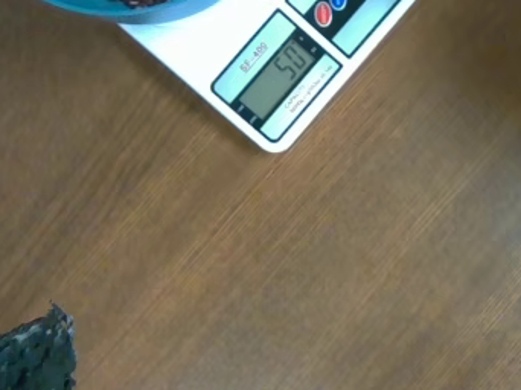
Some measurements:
Query: Robot, how far forward along the approach axis is the scale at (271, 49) from your fingertips in millimetres? Answer in a sentence.
Result: Ignoring sideways offset, the scale is ahead of the fingertips along the gripper's axis by 248 millimeters.
Query: Tell me whether the scale is above or below the gripper axis in the wrist view, and how far. Report lengths in millimetres. Answer in a sentence.
Result: The gripper's vertical error to the scale, expressed in its own frame, is 5 millimeters up.
Query: Looking at the image, how far left or right of the fingertips is the scale in millimetres? Answer in a sentence.
Result: The side offset from the fingertips to the scale works out to 26 millimeters left.
